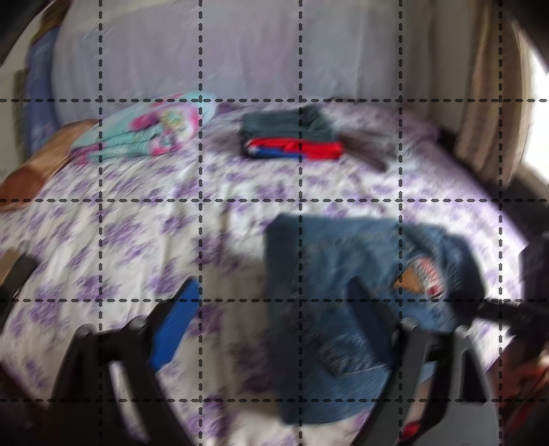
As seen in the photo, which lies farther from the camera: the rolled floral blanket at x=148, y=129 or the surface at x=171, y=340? The rolled floral blanket at x=148, y=129 is further.
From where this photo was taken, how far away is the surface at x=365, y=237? Close to 18.1 cm.
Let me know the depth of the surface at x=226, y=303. The surface at x=226, y=303 sits about 19.6 cm away.
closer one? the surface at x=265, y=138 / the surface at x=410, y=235 The surface at x=410, y=235 is in front.
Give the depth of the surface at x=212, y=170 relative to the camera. Somewhere near 42.3 cm.
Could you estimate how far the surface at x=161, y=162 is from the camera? It's about 42.3 cm away.
